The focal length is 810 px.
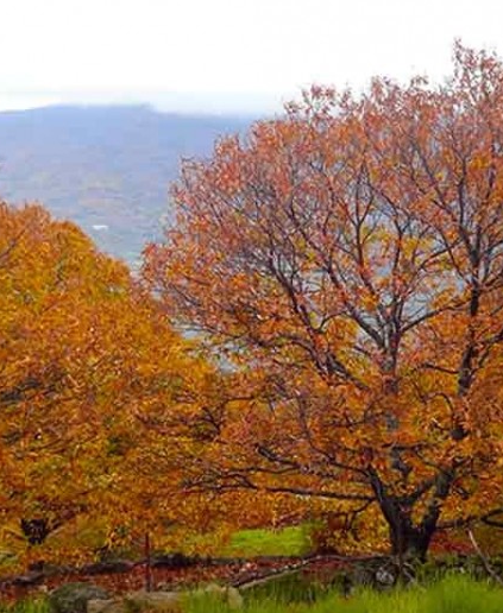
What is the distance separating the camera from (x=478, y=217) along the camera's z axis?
545 inches

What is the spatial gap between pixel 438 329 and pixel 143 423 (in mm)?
5599

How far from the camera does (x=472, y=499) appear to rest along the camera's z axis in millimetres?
13398

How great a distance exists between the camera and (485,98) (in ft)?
47.4

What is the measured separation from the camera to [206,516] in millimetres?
15783

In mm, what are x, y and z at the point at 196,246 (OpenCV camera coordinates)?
(-996, -1095, 14799)

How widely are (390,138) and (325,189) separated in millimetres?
1584

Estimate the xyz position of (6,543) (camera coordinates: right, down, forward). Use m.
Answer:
(-5.15, 4.99, 17.09)

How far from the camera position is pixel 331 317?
1392 centimetres

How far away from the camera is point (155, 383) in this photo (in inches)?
606

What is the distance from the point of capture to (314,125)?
605 inches

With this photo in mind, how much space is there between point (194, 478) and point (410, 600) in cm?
852

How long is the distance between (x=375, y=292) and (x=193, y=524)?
6053 millimetres

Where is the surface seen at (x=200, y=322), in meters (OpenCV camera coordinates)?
(-0.94, 0.30, 14.94)

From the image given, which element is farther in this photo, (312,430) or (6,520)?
(6,520)

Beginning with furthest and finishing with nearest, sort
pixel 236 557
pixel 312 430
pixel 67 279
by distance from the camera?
1. pixel 236 557
2. pixel 67 279
3. pixel 312 430

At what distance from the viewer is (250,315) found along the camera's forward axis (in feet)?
48.1

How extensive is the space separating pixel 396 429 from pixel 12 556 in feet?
37.6

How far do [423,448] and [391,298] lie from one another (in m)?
2.71

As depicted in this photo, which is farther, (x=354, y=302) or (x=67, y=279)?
(x=67, y=279)

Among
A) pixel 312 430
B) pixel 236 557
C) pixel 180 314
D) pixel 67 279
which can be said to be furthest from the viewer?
pixel 236 557

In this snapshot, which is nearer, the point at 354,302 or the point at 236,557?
the point at 354,302

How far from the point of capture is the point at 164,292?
1522cm
